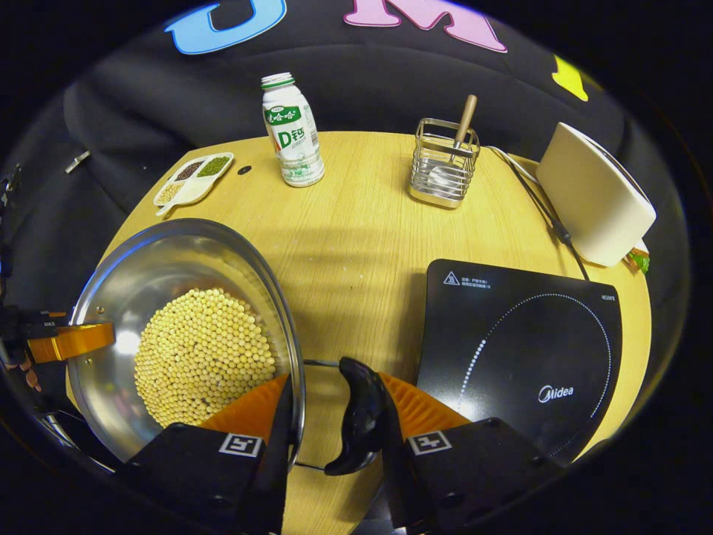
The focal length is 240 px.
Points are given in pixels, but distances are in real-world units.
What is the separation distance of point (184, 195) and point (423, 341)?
0.47 meters

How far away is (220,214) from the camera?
0.34 meters

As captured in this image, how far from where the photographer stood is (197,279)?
0.18 m

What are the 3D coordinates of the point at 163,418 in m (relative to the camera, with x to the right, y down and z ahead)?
(-0.170, 0.157, 0.118)

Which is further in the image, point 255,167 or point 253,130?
point 253,130

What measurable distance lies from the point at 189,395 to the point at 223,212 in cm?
31.4

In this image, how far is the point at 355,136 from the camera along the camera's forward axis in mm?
447

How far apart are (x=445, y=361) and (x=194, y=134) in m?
0.79

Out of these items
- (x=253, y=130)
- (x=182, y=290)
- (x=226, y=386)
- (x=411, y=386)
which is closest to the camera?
(x=411, y=386)

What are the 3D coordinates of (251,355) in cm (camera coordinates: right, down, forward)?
(-8.0, 7.8, 16.0)

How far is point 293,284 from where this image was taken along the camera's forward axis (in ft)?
0.85

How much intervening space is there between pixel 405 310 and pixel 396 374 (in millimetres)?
72

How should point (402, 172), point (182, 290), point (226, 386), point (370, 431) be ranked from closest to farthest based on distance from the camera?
point (370, 431) < point (226, 386) < point (182, 290) < point (402, 172)

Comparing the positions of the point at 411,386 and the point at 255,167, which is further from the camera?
the point at 255,167

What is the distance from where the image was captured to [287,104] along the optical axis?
0.715 ft

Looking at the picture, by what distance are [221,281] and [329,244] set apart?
5.62 inches

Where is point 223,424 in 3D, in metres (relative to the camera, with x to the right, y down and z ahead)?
(-0.053, 0.075, 0.067)

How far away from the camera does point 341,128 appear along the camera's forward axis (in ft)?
1.76

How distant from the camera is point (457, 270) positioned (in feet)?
0.66

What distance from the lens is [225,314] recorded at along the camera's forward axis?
17.8cm

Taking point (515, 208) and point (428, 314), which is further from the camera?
point (515, 208)

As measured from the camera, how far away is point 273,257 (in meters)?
0.28

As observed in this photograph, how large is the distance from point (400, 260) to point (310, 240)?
0.374 feet
